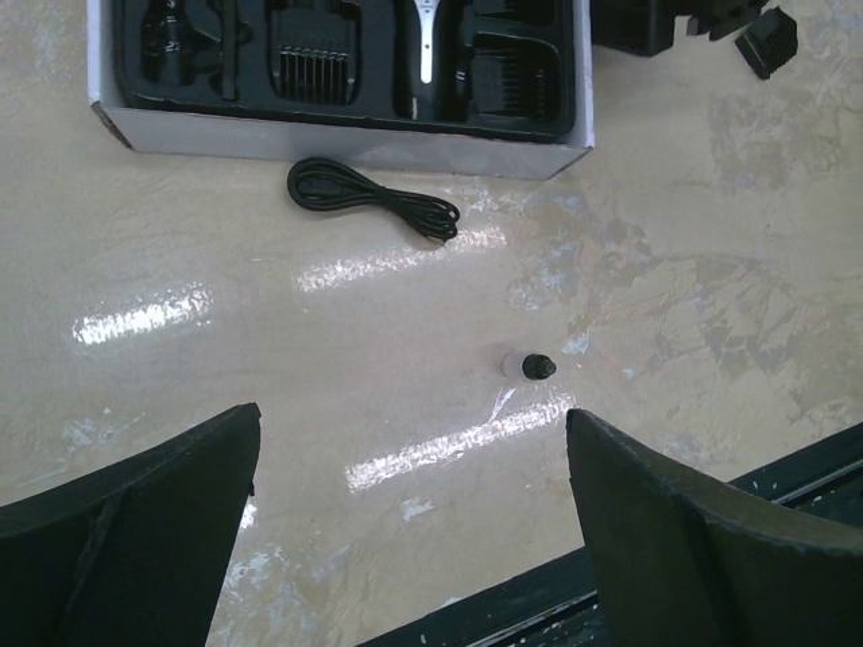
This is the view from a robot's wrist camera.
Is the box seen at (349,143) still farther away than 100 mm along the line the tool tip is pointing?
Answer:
yep
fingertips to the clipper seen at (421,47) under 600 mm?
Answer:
yep
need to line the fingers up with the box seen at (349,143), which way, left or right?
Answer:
left
